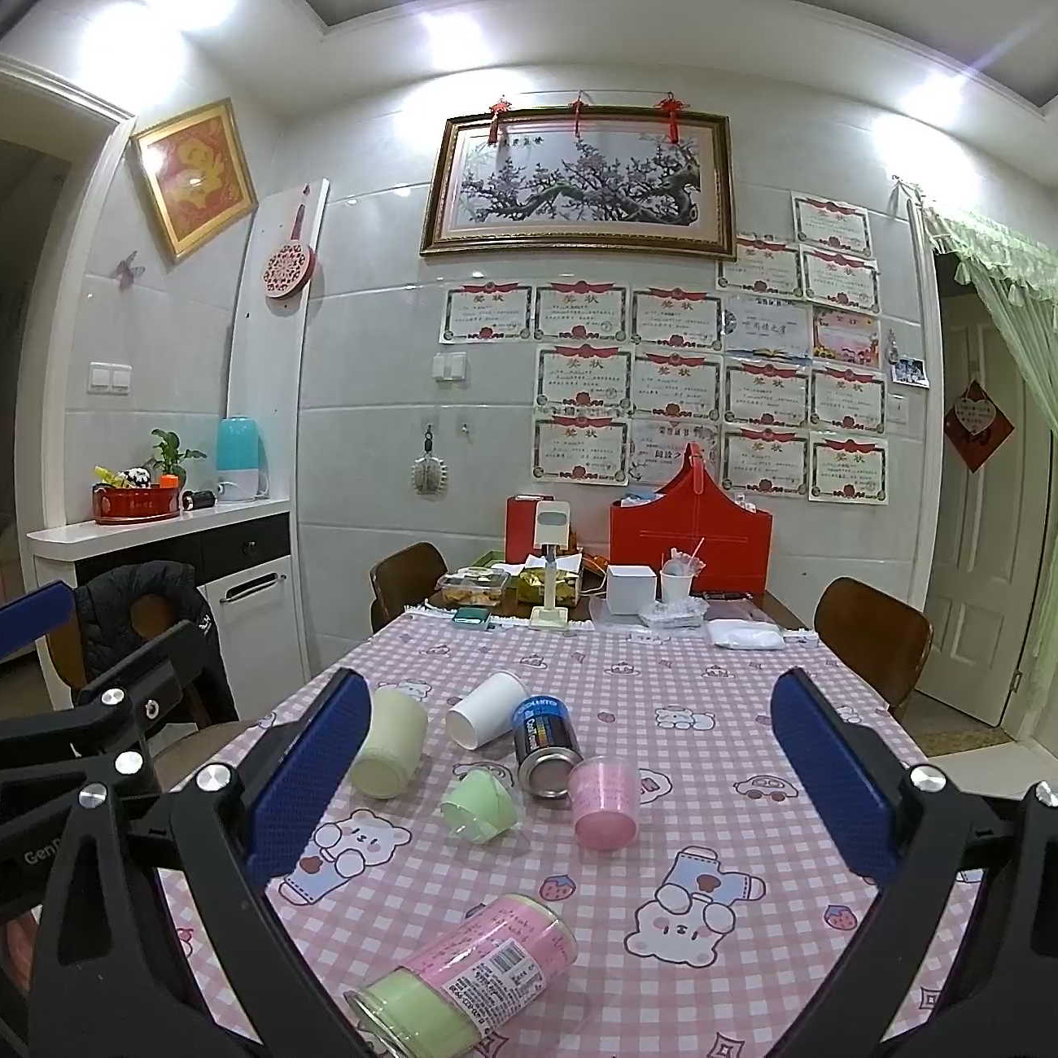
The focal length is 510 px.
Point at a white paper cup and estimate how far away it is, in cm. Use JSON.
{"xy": [482, 714], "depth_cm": 52.4}
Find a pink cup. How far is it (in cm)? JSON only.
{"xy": [604, 784], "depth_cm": 39.4}
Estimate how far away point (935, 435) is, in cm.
128.9
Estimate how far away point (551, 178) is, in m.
1.30
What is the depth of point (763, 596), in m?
1.21
